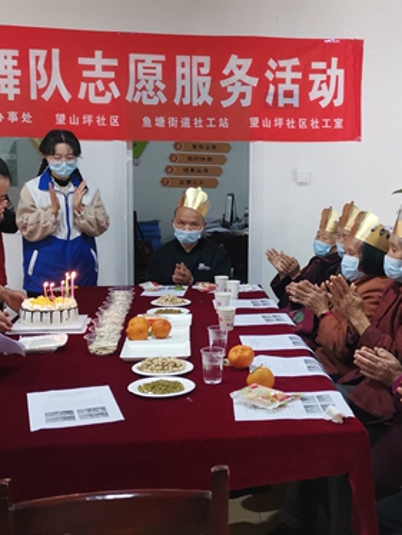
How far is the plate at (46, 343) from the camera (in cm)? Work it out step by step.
Edges: (18, 341), (68, 338)
Physical span: about 17.2 cm
Span in the image = sqrt((68 - 18)^2 + (341 - 338)^2) = 50 px
Focal length: about 690 px
Distance from the camera = focal length * physical span / span in the image = 690 * 17.2 / 50 = 237.4 cm
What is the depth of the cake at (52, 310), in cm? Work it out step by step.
Edges: (20, 310), (78, 310)
Physical span: about 23.2 cm
Span in the image = 78 - 20 = 58 px
Distance from the camera = focal length * physical span / span in the image = 690 * 23.2 / 58 = 276.0 cm
